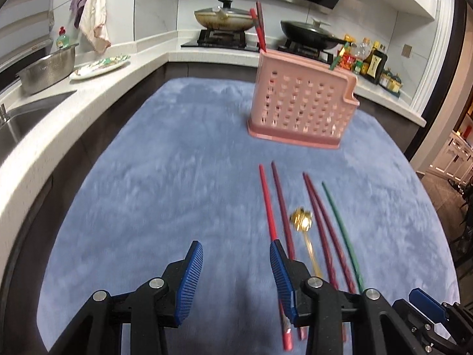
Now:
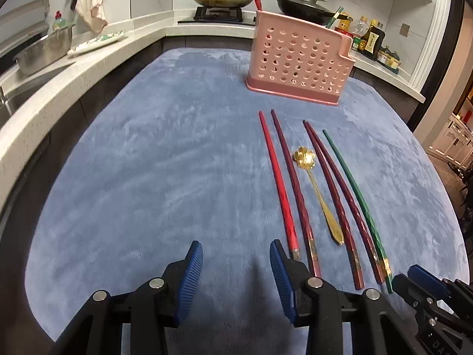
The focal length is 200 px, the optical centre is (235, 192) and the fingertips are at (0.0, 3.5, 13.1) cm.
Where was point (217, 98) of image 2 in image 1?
[218, 147]
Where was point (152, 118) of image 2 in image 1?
[153, 170]
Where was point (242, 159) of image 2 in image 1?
[241, 223]
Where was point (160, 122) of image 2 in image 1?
[161, 176]
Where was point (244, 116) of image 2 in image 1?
[244, 171]
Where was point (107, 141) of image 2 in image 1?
[109, 192]
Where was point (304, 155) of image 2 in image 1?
[301, 218]
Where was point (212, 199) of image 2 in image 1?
[211, 266]
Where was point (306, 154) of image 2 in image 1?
[303, 216]
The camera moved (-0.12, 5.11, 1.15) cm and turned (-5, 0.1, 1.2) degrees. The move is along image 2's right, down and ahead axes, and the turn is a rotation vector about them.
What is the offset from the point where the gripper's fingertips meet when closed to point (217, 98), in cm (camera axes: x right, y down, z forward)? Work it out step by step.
Same point in image 1: (218, 147)
Lens distortion: too large to triangulate
Depth by eye ≈ 28.9 cm
Right of the camera ≈ -2.7 cm
Down from the camera ≈ -14.8 cm
From the fingertips = (right, down, depth) − fingertips = (-2.7, -14.8, 28.9) − (0.0, 3.5, 13.1) = (-2.7, -18.3, 15.8) cm
Would the fingertips close on that exact spot? no
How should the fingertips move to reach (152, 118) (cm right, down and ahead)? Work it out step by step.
Same point in image 1: (153, 170)
Lens distortion: too large to triangulate
Depth by eye ≈ 24.7 cm
Right of the camera ≈ -11.5 cm
Down from the camera ≈ -10.2 cm
From the fingertips = (right, down, depth) − fingertips = (-11.5, -10.2, 24.7) − (0.0, 3.5, 13.1) = (-11.5, -13.7, 11.6) cm
Would the fingertips close on that exact spot? no
